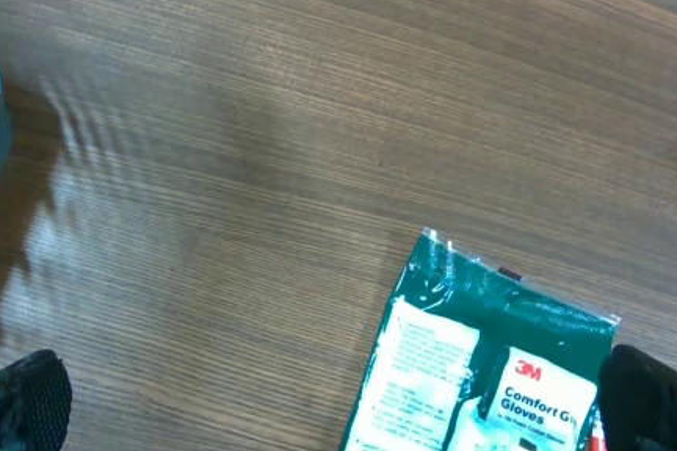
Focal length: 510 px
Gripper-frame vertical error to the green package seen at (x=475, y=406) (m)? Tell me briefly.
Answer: It's 0.155m down.
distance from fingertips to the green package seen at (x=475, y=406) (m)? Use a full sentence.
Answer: The distance separating the green package seen at (x=475, y=406) from the fingertips is 0.218m.
